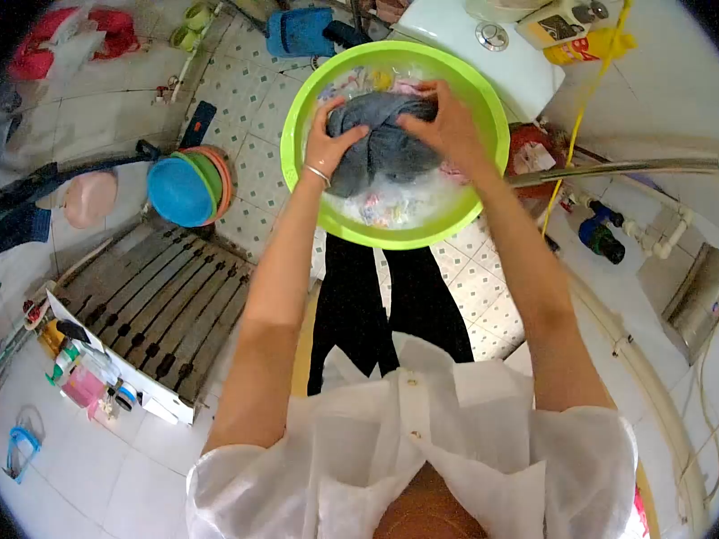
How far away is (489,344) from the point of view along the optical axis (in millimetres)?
1561

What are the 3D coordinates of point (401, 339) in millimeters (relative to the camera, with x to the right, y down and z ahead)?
(67, 113, 434)

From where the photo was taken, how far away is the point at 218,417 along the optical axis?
213mm

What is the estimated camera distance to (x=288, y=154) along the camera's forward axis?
20.21 inches

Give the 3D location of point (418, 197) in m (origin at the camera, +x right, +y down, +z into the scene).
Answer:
(0.133, -0.165, 0.606)

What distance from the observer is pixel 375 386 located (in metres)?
0.255

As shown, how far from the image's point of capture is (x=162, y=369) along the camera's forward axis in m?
0.586

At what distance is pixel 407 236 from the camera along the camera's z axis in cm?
64.0

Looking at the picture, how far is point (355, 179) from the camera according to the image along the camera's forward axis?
19.37 inches

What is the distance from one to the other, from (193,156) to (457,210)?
39.70 inches

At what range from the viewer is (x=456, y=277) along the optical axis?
4.389 feet

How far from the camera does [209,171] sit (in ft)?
3.168

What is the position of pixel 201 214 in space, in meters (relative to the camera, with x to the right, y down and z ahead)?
(-0.661, -0.236, 1.006)
